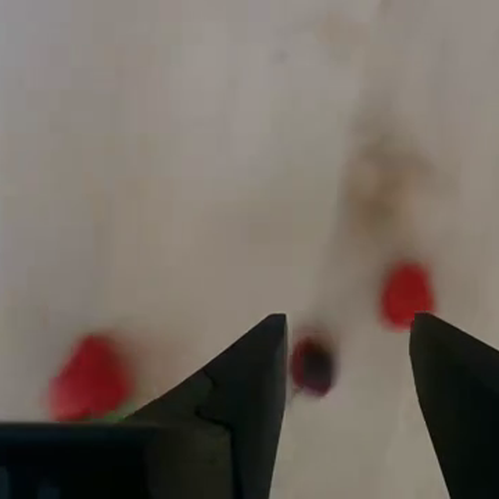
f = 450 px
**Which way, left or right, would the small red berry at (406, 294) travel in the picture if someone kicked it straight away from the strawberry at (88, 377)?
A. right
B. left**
A. right

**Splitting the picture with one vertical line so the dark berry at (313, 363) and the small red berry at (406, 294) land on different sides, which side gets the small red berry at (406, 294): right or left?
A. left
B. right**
B. right

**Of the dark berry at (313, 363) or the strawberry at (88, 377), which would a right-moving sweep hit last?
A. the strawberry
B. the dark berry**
B. the dark berry

